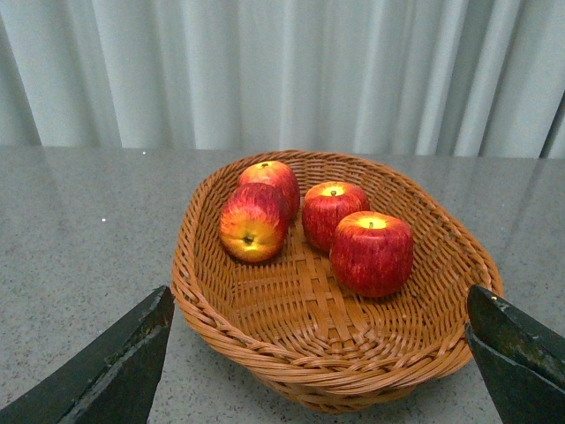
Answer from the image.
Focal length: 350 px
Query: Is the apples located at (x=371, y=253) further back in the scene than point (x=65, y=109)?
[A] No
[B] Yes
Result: A
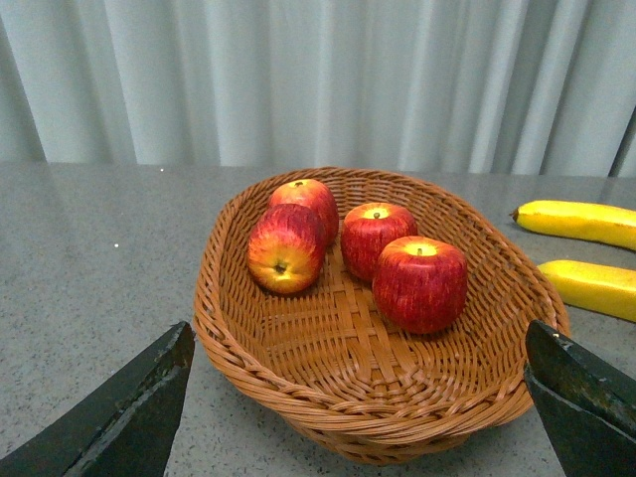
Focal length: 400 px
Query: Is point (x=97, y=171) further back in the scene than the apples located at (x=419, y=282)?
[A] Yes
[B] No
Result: A
